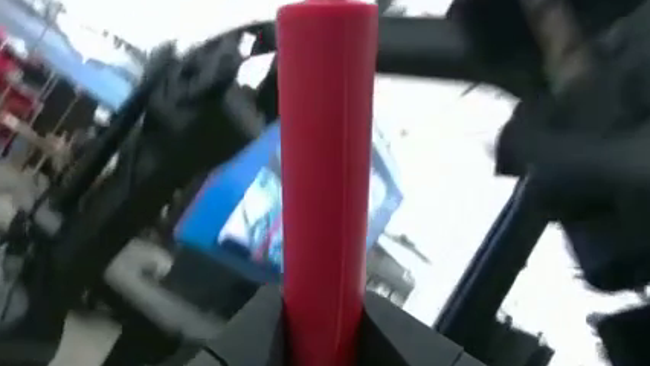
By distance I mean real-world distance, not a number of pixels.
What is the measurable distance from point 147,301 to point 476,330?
1.661ft

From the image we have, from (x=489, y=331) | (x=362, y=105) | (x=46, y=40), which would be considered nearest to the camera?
(x=362, y=105)

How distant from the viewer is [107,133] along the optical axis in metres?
0.894

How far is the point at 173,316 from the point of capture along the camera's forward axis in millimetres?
748

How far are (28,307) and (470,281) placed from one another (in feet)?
1.229

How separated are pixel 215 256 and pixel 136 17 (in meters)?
3.405

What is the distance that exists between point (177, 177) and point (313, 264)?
0.301 m

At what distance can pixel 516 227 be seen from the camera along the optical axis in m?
0.465

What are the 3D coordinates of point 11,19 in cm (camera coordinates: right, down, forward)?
(-239.6, -125.8, 361.5)

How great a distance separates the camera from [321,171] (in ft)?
0.268

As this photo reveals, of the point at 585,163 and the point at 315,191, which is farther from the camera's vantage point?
the point at 585,163

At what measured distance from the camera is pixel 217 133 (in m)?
0.360

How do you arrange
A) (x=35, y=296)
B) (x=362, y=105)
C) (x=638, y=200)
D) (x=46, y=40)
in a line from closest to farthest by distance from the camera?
(x=362, y=105) < (x=638, y=200) < (x=35, y=296) < (x=46, y=40)

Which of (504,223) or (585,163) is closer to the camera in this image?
(585,163)

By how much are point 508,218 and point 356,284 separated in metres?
0.414

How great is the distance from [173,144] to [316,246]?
294 mm

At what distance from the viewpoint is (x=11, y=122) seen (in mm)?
3741

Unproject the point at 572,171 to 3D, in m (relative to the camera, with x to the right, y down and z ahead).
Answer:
(0.095, -0.004, 0.202)

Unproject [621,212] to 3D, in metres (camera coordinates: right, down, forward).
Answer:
(0.113, 0.012, 0.200)

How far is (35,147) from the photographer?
3.797 m

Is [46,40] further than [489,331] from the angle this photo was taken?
Yes

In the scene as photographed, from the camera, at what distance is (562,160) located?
20.5 centimetres

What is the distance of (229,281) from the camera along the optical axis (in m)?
0.828
